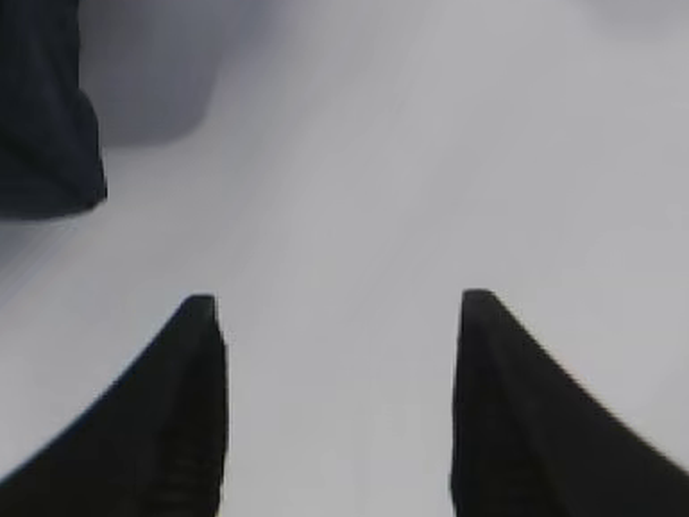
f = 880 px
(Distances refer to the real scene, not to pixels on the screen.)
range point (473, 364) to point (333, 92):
8.5in
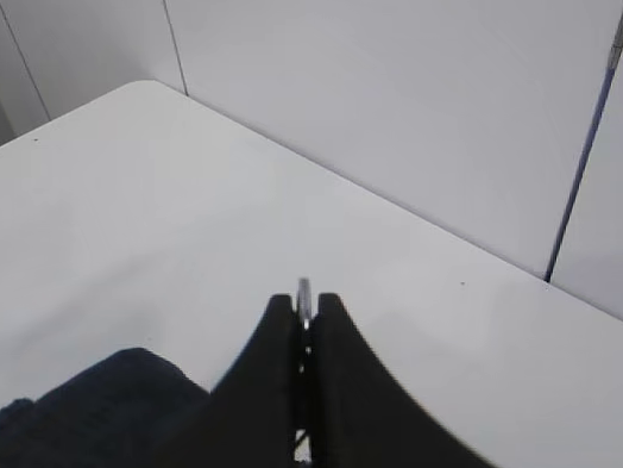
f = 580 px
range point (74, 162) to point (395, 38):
13.3in
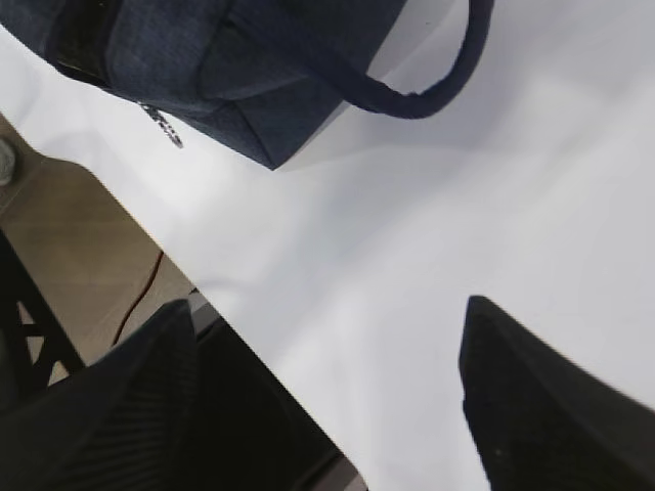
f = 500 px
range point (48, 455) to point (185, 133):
14.2in
